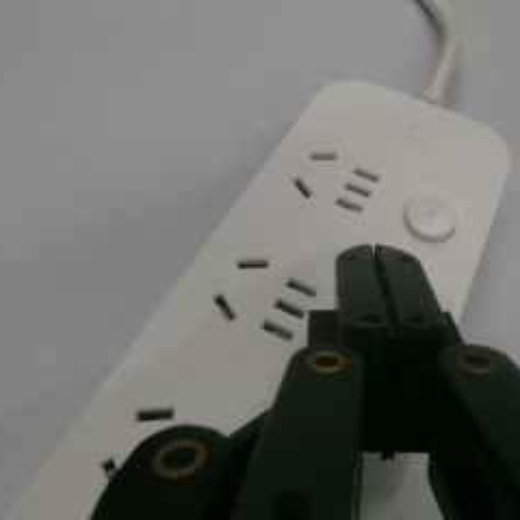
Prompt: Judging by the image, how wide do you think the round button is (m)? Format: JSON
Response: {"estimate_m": 0.014}

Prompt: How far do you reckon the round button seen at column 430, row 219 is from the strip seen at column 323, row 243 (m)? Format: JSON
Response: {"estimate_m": 0.030}

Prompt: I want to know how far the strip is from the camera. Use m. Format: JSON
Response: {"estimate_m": 0.125}

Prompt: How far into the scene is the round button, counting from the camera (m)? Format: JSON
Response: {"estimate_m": 0.129}

